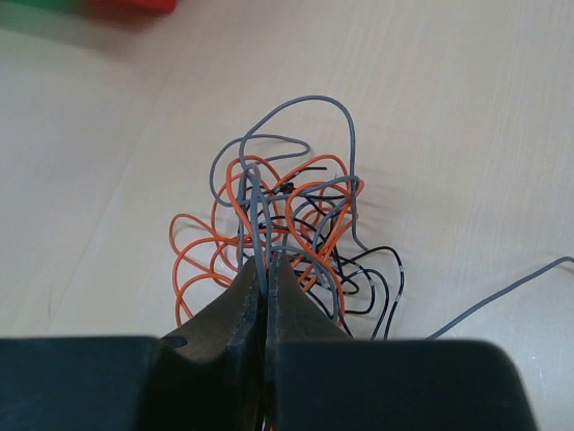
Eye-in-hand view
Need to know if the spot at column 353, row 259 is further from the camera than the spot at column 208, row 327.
Yes
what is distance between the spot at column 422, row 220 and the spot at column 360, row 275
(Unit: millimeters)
42 mm
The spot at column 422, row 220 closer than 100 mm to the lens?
No
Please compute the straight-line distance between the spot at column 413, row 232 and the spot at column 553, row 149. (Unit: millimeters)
80 mm
